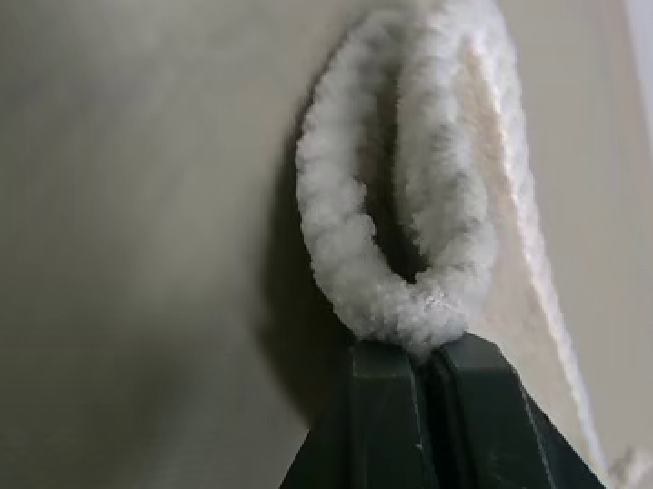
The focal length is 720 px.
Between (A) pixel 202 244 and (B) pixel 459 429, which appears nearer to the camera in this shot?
(B) pixel 459 429

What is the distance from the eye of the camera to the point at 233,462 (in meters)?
0.099

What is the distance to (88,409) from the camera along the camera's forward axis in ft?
0.264

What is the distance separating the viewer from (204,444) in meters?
0.095

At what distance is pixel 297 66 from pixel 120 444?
2.65 inches

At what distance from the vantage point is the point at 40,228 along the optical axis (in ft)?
0.259

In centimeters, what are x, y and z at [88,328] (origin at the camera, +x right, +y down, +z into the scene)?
(-2.7, 1.0, 8.2)

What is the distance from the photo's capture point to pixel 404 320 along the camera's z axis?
0.087 meters

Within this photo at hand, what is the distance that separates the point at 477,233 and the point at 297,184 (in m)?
0.030

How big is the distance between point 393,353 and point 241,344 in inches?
1.09

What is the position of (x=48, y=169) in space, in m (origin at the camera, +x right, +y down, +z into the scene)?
(-0.031, -0.008, 0.081)

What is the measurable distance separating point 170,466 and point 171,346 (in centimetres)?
1.5

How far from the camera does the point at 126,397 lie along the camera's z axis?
8.5cm

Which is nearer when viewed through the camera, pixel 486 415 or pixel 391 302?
pixel 486 415

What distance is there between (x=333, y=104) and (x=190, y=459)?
6.1 cm

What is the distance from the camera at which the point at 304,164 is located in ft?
0.370

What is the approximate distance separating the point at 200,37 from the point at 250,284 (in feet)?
0.118

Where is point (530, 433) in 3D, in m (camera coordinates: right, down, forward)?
(0.020, 0.018, 0.067)

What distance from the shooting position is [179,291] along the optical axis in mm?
94

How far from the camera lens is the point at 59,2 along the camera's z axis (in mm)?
85
